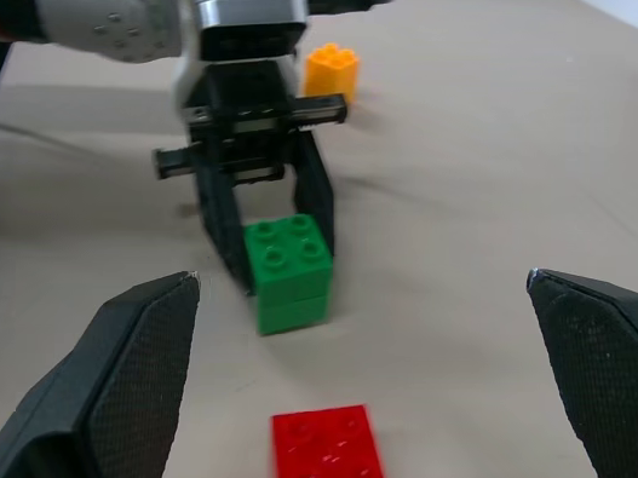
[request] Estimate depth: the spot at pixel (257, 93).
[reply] Looks like 209 mm.
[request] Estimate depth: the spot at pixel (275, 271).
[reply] Looks like 194 mm.
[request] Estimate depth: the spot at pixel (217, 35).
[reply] Looks like 177 mm.
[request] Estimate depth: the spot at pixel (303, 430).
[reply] Looks like 151 mm.
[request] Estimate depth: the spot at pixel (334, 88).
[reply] Looks like 352 mm.
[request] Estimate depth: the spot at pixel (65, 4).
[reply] Looks like 225 mm.
